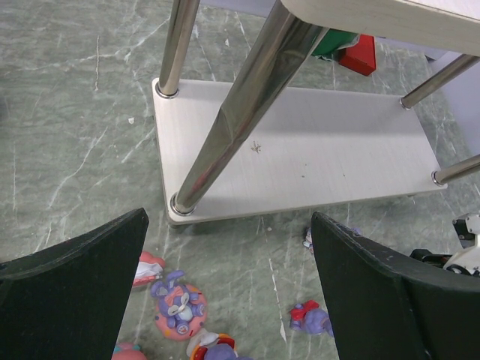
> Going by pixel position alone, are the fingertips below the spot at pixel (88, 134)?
Yes.
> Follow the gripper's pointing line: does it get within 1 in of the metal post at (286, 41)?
No.
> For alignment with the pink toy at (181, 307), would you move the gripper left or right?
Left.
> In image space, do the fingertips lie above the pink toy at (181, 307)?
Yes.
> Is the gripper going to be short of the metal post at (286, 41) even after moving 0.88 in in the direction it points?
Yes.
